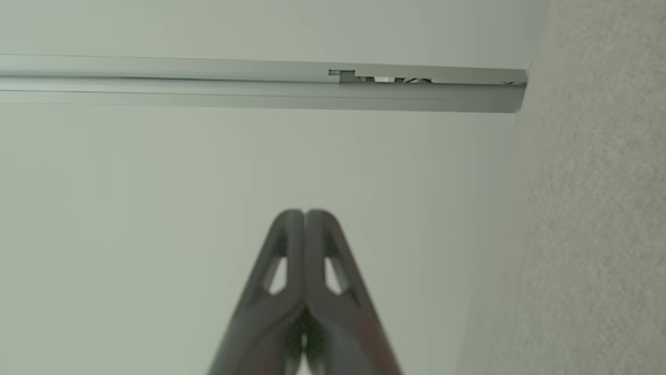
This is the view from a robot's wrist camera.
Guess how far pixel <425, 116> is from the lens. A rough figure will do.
77 cm

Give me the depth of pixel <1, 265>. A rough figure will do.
93 cm

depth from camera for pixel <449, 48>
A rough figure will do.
71 cm

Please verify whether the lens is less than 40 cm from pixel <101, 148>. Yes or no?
No

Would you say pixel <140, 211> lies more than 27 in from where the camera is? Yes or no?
Yes

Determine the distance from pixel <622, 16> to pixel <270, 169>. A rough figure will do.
60 cm

